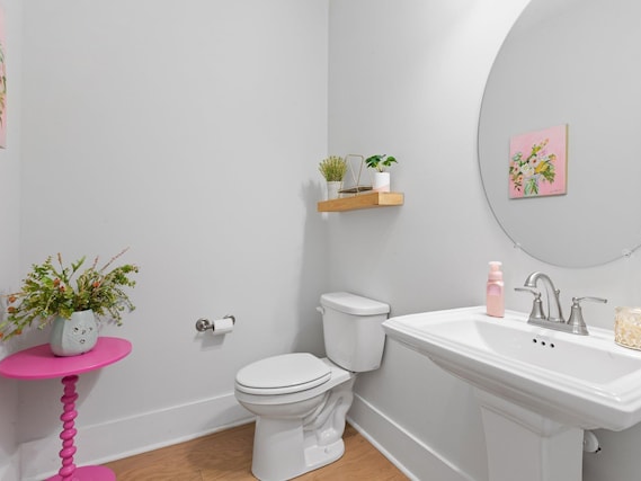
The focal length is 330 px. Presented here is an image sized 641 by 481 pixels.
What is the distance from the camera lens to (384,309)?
159cm

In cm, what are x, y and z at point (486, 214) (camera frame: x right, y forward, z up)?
(60, 118, 9)

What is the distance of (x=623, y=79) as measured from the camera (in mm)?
839

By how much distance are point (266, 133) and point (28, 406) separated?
176 centimetres

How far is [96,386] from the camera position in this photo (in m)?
1.58

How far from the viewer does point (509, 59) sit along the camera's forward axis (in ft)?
3.57

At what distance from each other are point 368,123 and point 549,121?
950mm

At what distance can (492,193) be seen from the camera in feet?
3.74

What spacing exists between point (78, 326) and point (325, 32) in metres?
2.17

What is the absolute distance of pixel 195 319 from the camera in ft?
5.85

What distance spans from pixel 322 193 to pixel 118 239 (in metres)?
1.18

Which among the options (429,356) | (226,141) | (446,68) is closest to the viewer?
(429,356)

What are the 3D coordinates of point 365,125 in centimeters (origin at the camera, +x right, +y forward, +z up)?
(25, 182, 64)

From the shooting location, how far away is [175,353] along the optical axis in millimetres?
1741

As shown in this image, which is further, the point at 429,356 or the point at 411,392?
the point at 411,392

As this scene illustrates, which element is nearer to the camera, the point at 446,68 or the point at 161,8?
the point at 446,68

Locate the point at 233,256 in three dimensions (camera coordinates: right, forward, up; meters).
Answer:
(-0.50, 1.89, -0.09)

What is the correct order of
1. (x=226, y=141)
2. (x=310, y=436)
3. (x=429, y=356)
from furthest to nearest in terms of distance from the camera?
(x=226, y=141) > (x=310, y=436) > (x=429, y=356)

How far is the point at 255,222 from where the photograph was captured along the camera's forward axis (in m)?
1.95

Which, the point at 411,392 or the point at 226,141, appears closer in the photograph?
the point at 411,392

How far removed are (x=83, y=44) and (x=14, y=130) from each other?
0.52 m

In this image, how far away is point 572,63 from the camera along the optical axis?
36.9 inches

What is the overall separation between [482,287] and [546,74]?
712mm
